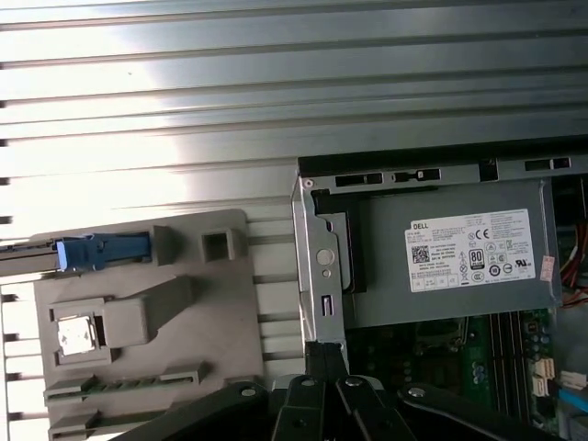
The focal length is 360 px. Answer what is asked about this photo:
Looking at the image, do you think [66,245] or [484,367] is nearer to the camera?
[66,245]

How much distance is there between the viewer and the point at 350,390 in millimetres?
108

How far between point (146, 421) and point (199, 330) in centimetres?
10.0

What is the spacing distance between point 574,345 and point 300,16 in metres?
0.448

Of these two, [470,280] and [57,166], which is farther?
[57,166]

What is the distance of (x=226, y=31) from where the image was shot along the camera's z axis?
37.9 centimetres

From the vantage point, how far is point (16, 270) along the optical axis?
216 mm

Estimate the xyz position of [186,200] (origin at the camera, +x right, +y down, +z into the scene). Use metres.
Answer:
(-0.111, -0.025, 0.375)

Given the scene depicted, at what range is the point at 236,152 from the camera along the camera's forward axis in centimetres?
37.7

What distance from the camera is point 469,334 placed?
0.361 meters

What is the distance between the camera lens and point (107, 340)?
0.226 m

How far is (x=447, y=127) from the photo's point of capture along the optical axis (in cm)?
38.1

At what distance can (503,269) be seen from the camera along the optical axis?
0.220 metres

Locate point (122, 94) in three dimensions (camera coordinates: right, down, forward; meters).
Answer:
(-0.178, -0.137, 0.375)

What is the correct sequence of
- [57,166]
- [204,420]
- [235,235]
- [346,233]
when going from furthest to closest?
[57,166] → [235,235] → [346,233] → [204,420]

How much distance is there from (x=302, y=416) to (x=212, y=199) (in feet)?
1.006

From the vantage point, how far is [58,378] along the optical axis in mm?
359

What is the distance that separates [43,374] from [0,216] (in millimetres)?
168

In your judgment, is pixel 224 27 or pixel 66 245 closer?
pixel 66 245

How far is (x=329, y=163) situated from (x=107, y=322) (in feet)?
0.554

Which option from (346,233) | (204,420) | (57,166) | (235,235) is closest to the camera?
(204,420)

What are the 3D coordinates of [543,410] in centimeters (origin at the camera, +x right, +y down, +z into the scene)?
(24.9, 18.5, 35.9)

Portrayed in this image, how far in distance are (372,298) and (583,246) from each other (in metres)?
0.239
